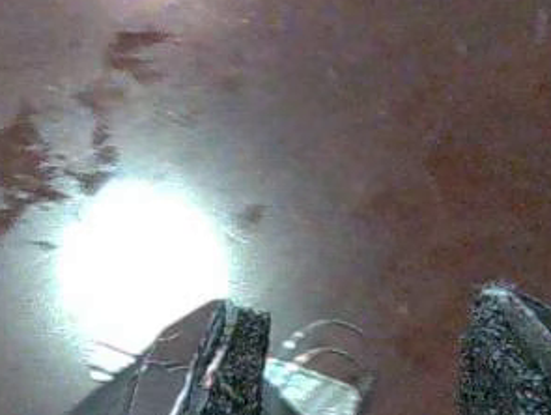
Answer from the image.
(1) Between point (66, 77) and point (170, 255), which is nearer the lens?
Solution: point (170, 255)
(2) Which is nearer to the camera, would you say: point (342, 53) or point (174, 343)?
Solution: point (174, 343)
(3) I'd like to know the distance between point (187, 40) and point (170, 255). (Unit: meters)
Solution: about 0.060m
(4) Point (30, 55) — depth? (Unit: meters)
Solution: about 0.192m
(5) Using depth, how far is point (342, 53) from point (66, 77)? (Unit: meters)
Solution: about 0.068m
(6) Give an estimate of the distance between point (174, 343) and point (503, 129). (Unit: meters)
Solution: about 0.108m
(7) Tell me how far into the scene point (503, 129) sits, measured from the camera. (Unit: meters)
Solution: about 0.173m
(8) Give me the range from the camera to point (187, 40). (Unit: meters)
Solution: about 0.192m
